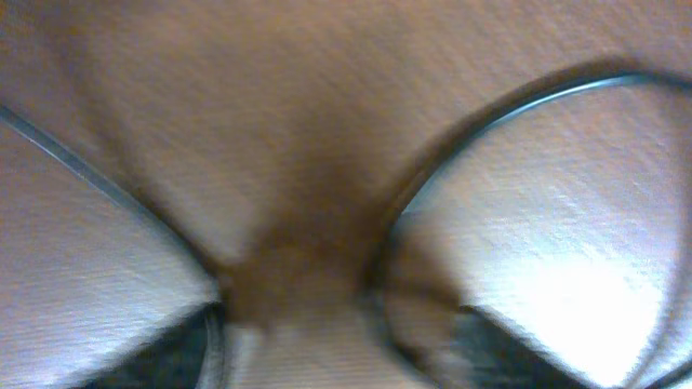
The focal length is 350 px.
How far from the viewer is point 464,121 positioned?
0.093 m

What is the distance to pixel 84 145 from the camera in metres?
0.099

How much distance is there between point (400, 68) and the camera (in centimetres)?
9.2

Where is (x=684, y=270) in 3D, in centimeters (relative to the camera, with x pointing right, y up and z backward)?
(9.4, -2.1, -9.6)

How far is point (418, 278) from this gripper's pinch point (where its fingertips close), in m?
0.025

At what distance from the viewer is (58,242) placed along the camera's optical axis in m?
0.103

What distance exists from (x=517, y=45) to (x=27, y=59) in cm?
13.3

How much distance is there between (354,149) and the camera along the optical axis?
0.096 m

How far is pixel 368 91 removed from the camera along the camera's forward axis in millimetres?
93

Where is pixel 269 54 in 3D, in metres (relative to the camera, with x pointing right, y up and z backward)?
(-0.019, 0.037, -0.093)

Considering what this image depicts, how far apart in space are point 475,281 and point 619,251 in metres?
0.040

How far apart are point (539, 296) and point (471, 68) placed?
66 mm

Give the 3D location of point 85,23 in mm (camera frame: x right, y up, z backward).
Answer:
(-70, 46, -94)

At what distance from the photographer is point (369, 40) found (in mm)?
92

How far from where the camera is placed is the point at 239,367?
10.6 centimetres

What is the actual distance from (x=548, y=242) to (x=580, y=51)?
0.051 m

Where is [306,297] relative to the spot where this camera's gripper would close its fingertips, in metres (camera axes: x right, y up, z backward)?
(-0.010, 0.004, -0.007)

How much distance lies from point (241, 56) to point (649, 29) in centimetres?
10.5

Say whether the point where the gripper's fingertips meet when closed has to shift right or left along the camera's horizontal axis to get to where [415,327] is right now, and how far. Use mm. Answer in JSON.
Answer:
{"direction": "right", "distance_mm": 21}

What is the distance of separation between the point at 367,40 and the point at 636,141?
0.076 meters

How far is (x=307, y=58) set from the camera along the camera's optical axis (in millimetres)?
93

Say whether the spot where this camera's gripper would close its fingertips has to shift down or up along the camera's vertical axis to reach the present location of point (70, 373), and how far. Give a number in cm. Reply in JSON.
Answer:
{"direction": "down", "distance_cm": 2.2}
